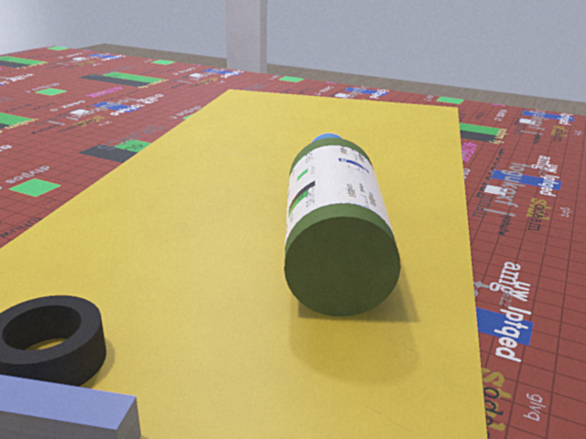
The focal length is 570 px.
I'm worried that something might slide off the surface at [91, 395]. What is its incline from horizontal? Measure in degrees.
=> ~0°
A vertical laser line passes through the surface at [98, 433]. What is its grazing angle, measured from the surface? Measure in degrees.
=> ~0°
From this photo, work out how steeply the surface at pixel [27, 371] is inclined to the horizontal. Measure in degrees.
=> ~90°
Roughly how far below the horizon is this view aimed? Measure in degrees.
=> ~26°
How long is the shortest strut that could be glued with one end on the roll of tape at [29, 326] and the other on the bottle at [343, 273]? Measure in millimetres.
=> ~86 mm
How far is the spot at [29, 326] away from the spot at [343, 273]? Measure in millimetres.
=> ~148 mm
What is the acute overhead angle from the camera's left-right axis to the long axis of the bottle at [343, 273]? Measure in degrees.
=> ~89°
